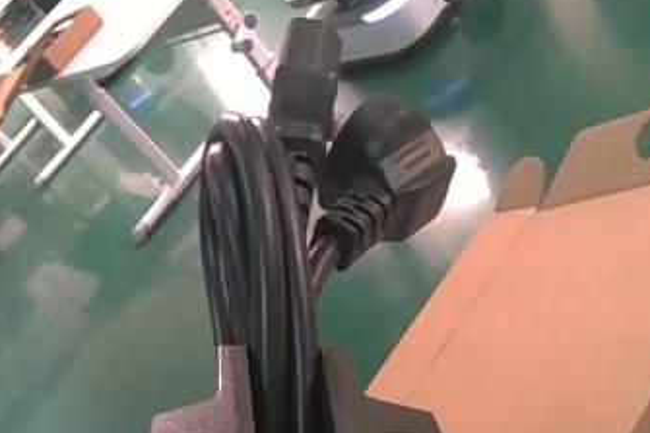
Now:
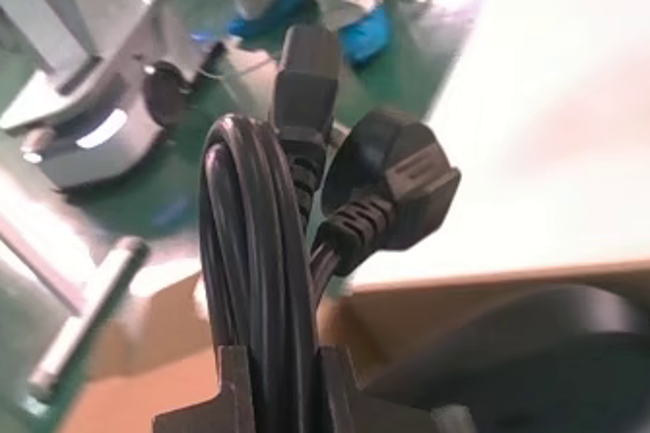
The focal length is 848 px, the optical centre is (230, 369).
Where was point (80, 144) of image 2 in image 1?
[364, 18]
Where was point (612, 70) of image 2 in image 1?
out of view
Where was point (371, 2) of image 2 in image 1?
out of view
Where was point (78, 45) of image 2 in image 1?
out of view
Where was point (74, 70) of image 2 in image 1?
out of view
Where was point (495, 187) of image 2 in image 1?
out of view
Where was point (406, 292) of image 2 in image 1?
out of view
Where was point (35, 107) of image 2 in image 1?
out of view
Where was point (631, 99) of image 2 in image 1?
out of view
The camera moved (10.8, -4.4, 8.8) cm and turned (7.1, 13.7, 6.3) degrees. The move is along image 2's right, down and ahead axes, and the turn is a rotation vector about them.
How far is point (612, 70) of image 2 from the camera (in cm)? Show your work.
Same point in image 1: out of view, so can't triangulate
Depth ≈ 41.1 cm
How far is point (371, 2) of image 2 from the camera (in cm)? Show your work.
Same point in image 1: out of view, so can't triangulate
Depth ≈ 205.0 cm
